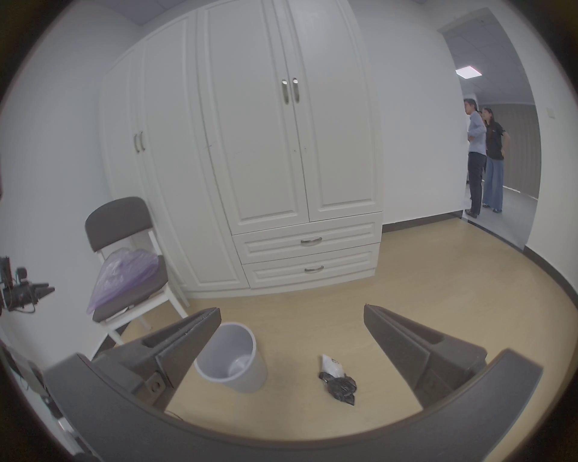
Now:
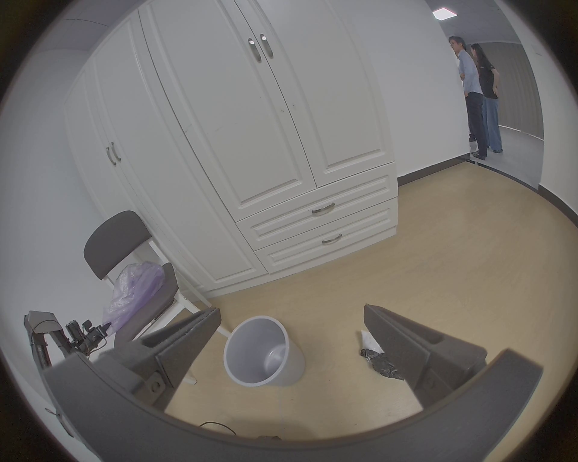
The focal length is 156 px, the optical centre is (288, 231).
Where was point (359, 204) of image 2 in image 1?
[344, 243]
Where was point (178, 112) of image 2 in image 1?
[207, 127]
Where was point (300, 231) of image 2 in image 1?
[287, 256]
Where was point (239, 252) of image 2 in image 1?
[228, 262]
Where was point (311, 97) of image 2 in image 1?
[321, 145]
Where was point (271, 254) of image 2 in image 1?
[257, 271]
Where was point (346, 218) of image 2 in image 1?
[329, 253]
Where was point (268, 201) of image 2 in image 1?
[265, 224]
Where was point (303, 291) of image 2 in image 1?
[279, 311]
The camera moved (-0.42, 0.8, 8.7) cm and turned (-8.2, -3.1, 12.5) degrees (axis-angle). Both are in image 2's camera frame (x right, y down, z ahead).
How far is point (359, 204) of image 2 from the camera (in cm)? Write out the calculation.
Same point in image 1: (344, 243)
Lens distortion: small
Corrected for the turn = (344, 243) rotated by (8.2, 3.1, -12.5) degrees = (353, 207)
Shift in x = 353 − 359 = -6 px, too small to triangulate
Estimated depth ≈ 70.3 cm
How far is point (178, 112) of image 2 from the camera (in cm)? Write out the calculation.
Same point in image 1: (207, 127)
Lens distortion: too large to triangulate
Estimated depth ≈ 42.8 cm
